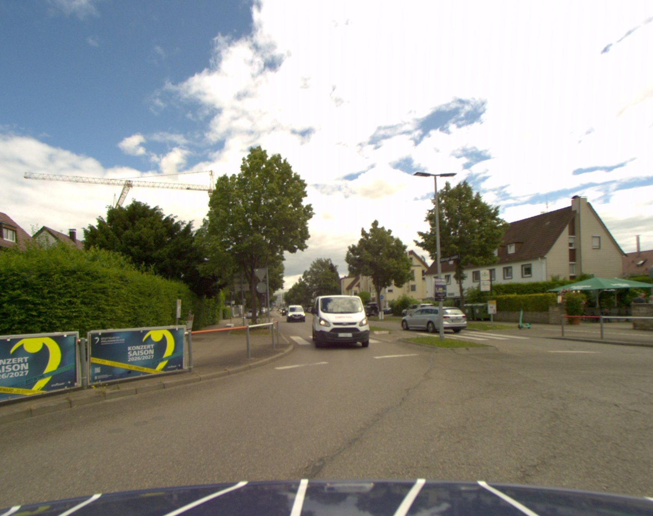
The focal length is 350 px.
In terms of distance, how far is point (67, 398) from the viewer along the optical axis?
517 cm

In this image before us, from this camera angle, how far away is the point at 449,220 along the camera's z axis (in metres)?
25.0

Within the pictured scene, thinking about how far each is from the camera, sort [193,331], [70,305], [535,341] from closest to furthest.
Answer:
[70,305], [535,341], [193,331]

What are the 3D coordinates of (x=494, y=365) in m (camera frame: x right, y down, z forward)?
(4.30, 2.80, 8.88)

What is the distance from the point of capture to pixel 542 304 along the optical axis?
2374 centimetres

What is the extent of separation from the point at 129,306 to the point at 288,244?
1026 centimetres

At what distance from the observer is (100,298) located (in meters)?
9.15

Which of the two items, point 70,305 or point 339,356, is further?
point 339,356

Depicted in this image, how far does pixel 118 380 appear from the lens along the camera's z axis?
5867 mm

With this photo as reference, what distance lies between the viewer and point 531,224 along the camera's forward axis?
1720 inches

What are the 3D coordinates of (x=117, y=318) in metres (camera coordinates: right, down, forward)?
(-5.96, 1.71, 9.32)

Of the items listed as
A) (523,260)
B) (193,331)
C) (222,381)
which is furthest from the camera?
(523,260)

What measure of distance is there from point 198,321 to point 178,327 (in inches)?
212

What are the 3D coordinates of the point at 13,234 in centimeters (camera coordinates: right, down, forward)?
(-2436, -183, 2586)

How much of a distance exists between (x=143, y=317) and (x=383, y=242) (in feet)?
99.8

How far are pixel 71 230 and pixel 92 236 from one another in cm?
2913

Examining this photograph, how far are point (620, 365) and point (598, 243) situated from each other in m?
36.1

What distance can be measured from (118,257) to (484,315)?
26171mm

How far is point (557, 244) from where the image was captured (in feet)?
123

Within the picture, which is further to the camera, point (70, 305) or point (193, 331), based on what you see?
point (193, 331)

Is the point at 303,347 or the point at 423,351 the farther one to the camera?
the point at 303,347

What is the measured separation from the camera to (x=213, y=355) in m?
10.5

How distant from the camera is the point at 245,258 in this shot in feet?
69.2
